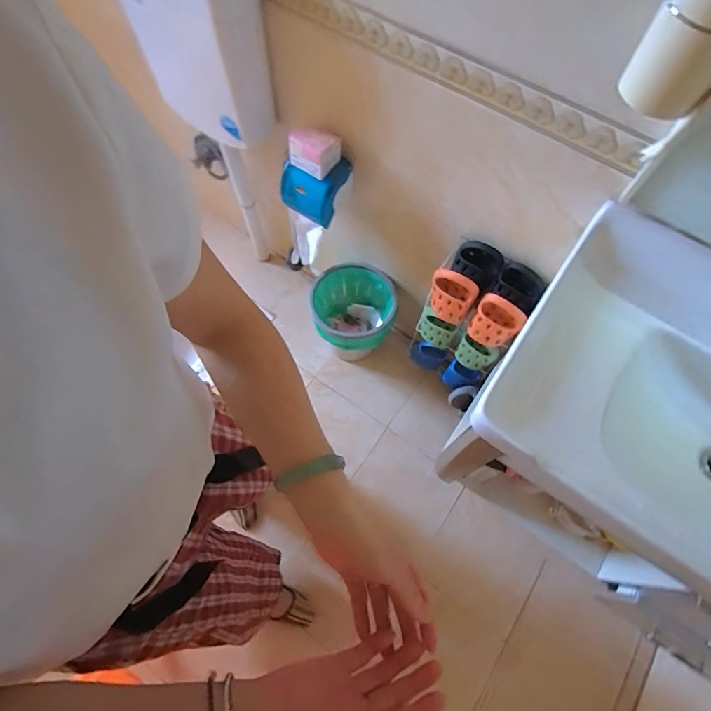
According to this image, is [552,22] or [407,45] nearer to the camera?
[552,22]

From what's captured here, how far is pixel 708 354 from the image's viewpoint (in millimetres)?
687

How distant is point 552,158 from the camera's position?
748mm

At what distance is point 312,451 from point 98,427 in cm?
19.3

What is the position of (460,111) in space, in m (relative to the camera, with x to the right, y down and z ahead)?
(0.191, -0.445, 0.781)

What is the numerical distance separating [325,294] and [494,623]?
42.21 inches

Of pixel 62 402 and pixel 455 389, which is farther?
pixel 455 389

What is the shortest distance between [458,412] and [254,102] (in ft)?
3.303

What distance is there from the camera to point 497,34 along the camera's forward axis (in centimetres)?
64.6

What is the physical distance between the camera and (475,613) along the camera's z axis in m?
1.228

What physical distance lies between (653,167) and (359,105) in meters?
0.554

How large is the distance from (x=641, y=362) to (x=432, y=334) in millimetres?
543

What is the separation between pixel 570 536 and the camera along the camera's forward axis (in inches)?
37.72

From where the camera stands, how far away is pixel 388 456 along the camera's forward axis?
1.375m

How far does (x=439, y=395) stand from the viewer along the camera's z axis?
4.513 feet

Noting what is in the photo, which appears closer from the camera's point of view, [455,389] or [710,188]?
[710,188]

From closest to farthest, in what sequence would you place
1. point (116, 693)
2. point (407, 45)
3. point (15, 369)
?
point (15, 369)
point (116, 693)
point (407, 45)

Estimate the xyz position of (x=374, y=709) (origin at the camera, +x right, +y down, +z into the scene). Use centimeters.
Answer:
(1.6, 30.5, 36.9)

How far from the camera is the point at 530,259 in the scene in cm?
91.4

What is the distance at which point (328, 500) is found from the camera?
36.7 cm

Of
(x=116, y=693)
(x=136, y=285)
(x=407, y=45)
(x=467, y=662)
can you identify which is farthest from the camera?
(x=467, y=662)

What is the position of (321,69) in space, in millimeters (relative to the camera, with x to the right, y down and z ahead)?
(-70, -584, 877)

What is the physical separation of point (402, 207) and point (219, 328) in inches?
30.71
